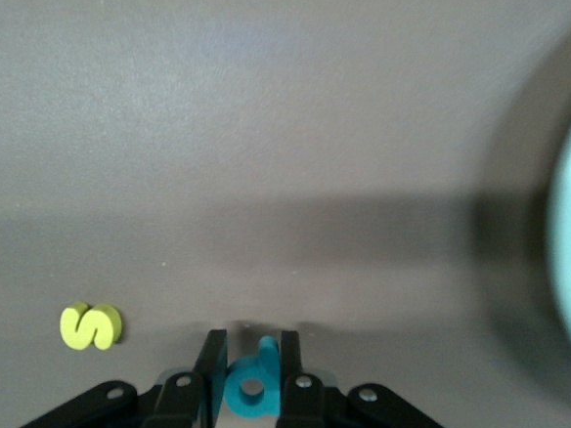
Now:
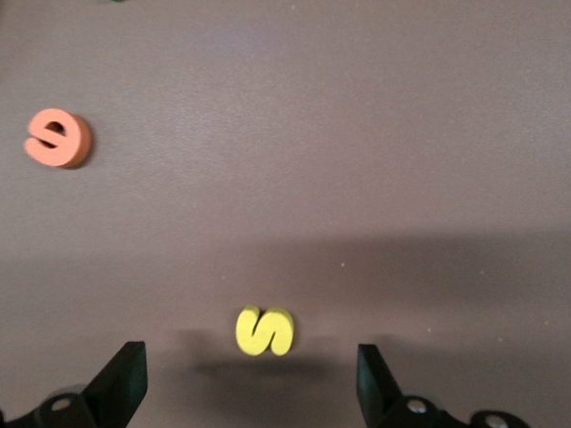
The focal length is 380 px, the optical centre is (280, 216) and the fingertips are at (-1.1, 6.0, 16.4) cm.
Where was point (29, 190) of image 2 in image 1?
out of view
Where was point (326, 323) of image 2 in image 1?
[151, 318]
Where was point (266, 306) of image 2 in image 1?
[94, 302]
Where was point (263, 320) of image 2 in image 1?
[85, 317]
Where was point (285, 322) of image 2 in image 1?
[106, 319]
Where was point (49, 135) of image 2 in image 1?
out of view
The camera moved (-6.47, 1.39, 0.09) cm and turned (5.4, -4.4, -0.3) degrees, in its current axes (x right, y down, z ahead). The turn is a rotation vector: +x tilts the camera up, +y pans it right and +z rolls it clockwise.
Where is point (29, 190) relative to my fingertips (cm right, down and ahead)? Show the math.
Match in image 1: out of view, so can't triangulate
Depth ≈ 17.8 cm
Right of the camera ≈ -11.9 cm
Down from the camera ≈ -1.3 cm
From the fingertips = (right, down, depth) - fingertips = (-11.9, -1.3, 17.8) - (-1.1, 6.0, 16.4) = (-10.8, -7.3, 1.4) cm
Between the fingers? no
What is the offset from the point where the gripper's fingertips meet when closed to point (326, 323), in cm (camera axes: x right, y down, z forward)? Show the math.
Match in image 1: (151, 318)
Lens distortion: small
With the camera's turn undone = (151, 318) rotated by (-5.4, 4.4, 0.3) degrees = (179, 354)
Shift in x = 179 - 326 = -147 px
Pixels from centre = 179 - 280 = -101 px
Depth = (focal length · move right - pixels from centre · move ahead) / shift = (380 · (-6.47) - (-101) · 0.09) / (-147) = (-2458.6 - (-9.09)) / (-147) = -2449.51 / (-147) = 16.7 cm
Right of the camera = (x - centre x) · depth / focal length = (326 - 280) · 16.7 / 380 = 2.0 cm
Down from the camera = (y - centre y) · depth / focal length = (323 - 216) · 16.7 / 380 = 4.7 cm
From the fingertips = (right, down, depth) - fingertips = (2.0, 4.7, 16.7) - (-1.1, 6.0, 16.4) = (3.1, -1.3, 0.3) cm
Between the fingers? maybe
